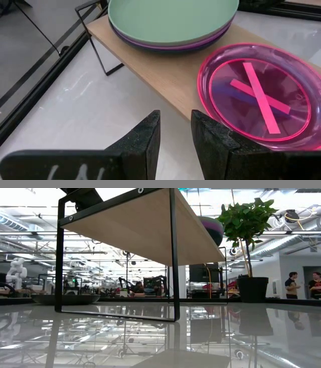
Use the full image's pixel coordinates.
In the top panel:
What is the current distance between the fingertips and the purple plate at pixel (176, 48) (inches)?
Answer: about 5.1 in
